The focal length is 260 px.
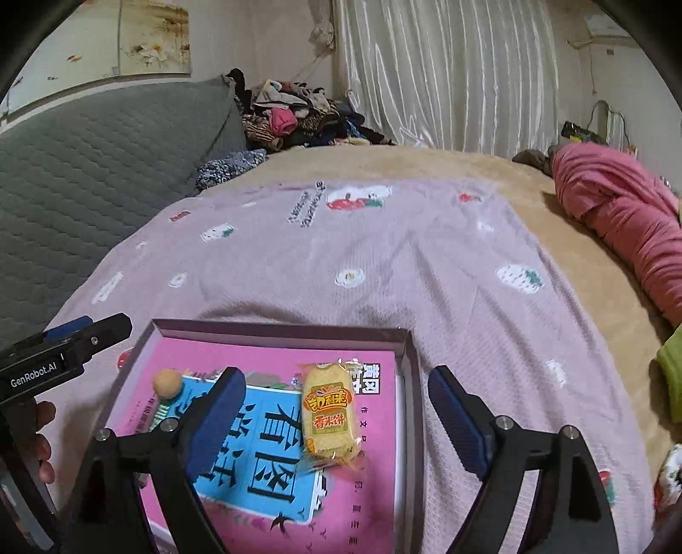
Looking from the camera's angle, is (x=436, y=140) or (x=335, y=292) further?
(x=436, y=140)

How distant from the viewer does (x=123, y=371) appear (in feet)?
0.695

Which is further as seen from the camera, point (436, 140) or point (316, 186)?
point (436, 140)

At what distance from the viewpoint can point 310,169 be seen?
0.851 metres

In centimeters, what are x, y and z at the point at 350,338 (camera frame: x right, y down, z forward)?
(1.1, 3.8, 24.4)

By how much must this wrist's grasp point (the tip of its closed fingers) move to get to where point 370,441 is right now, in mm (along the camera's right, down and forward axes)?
(24, 75, 52)

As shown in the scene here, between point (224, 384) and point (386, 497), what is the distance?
0.144 metres

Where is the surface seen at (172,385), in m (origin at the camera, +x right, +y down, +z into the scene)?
(-0.160, 0.085, 0.206)

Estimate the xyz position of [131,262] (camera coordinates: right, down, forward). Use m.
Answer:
(-0.449, -0.077, 0.432)

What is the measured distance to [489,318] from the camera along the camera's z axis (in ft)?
0.832

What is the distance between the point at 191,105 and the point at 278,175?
683mm

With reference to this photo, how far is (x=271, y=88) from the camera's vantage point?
1.309 meters

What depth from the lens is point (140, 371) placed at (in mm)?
237

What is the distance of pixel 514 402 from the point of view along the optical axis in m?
0.181

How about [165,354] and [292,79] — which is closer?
[165,354]

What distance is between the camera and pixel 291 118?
4.188 feet

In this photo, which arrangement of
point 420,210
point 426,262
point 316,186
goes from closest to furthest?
1. point 426,262
2. point 420,210
3. point 316,186

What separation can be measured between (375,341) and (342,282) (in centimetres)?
10.2

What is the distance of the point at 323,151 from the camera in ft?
3.729

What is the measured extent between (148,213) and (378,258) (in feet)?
2.713

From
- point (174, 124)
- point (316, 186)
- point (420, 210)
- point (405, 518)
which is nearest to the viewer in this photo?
point (405, 518)

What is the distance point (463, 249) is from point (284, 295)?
261 mm

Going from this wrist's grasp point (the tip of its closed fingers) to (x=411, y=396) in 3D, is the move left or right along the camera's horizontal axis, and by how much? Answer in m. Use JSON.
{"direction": "right", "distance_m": 0.058}

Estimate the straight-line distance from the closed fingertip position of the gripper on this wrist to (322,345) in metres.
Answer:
0.124

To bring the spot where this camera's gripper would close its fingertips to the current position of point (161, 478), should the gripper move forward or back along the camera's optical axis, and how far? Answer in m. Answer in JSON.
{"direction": "back", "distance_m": 0.085}

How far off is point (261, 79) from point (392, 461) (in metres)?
2.690

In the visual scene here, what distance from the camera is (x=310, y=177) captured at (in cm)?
75.9
